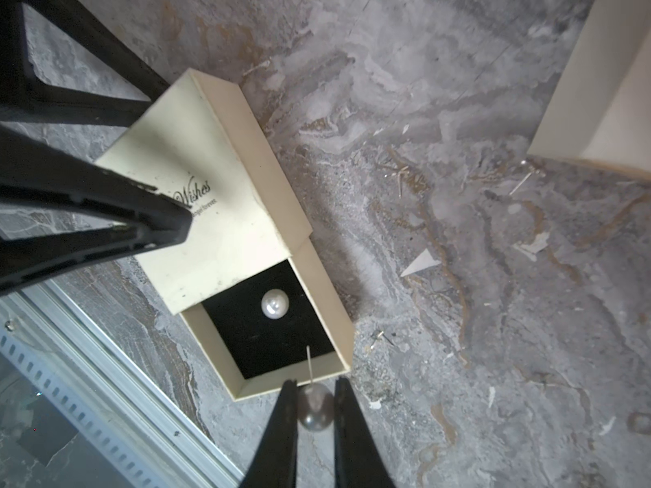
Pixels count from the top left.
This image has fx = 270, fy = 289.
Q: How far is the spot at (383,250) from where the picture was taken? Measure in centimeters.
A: approximately 14.5 centimeters
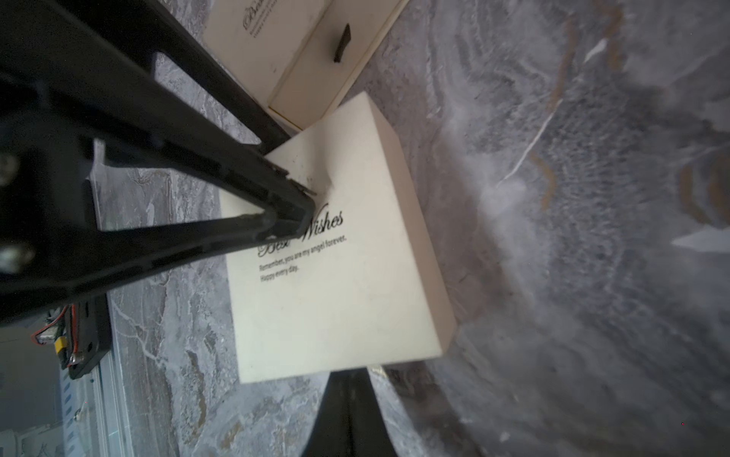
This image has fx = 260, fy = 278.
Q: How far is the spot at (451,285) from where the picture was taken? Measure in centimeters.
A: approximately 9.9 centimeters
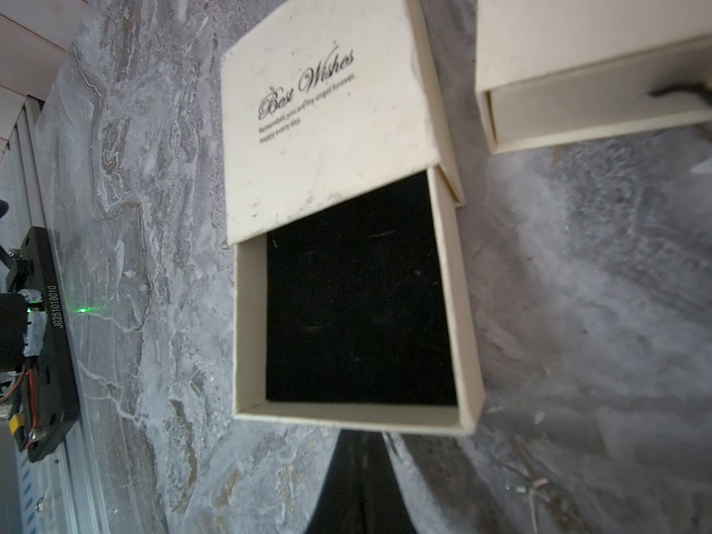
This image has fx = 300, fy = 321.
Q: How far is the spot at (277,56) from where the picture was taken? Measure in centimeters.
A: approximately 10.8 centimeters
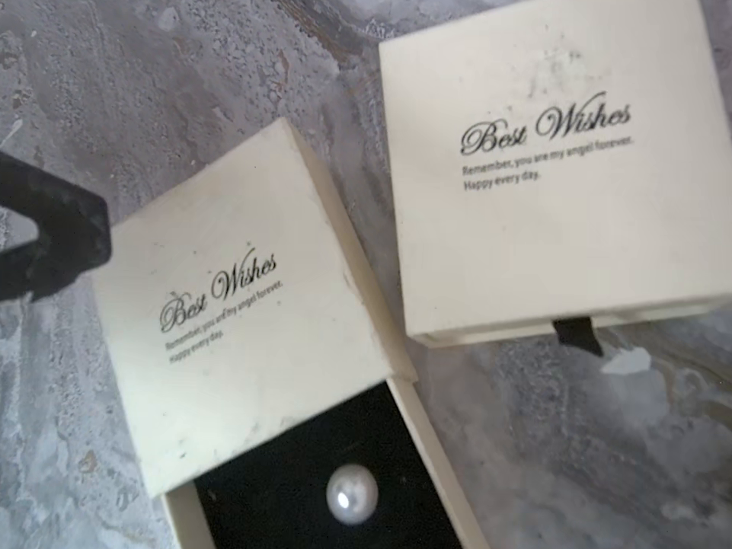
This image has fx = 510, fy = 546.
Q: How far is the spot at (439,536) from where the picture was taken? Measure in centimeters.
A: approximately 13.4 centimeters
